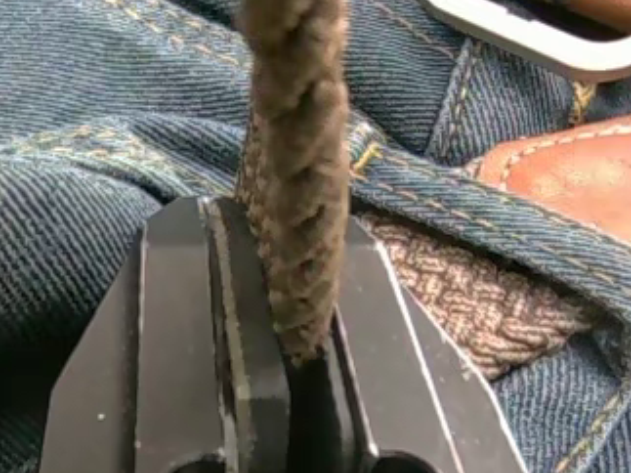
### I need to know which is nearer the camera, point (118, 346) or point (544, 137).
Looks like point (118, 346).

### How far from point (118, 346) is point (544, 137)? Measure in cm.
Estimated: 8.4 cm.

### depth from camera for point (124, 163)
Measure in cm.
10.4 cm or so.

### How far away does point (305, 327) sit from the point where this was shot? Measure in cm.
Looks like 6.4 cm.

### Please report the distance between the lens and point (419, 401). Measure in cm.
I'd say 6.3 cm.

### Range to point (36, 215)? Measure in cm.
Somewhere near 8.3 cm.

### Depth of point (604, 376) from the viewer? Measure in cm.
It's 10.4 cm away.

